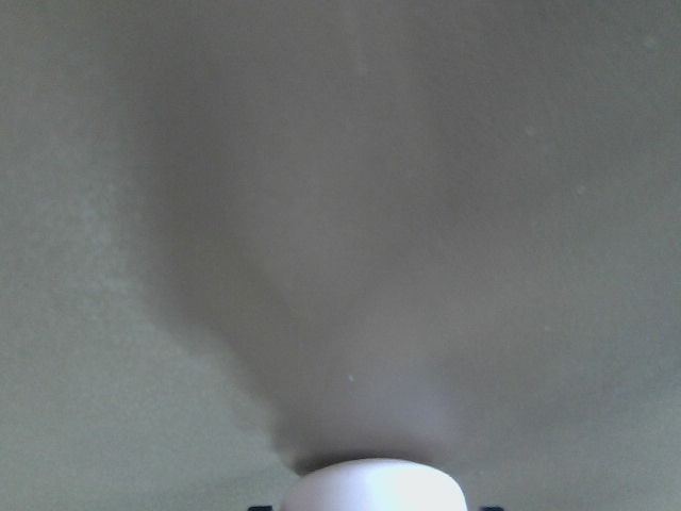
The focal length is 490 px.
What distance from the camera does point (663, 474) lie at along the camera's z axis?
0.40 meters
